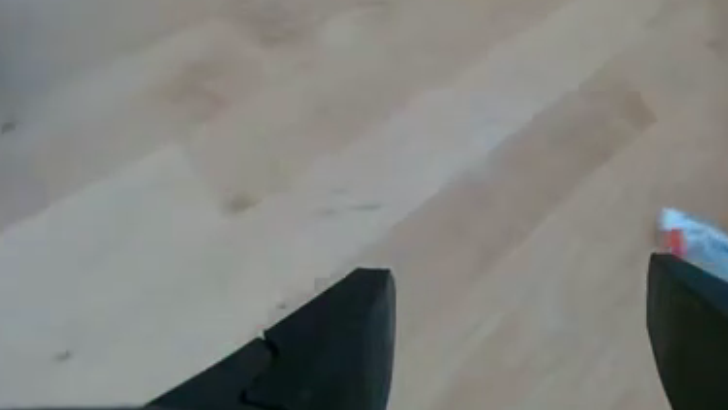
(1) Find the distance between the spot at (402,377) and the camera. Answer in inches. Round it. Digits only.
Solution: 12
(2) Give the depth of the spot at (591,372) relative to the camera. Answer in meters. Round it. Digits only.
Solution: 0.32
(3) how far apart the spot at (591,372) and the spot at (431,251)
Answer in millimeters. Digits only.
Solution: 104
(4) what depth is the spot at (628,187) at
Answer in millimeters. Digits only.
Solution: 358
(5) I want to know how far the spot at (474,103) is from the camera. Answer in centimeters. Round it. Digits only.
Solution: 35
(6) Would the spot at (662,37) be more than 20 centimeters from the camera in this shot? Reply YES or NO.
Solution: YES
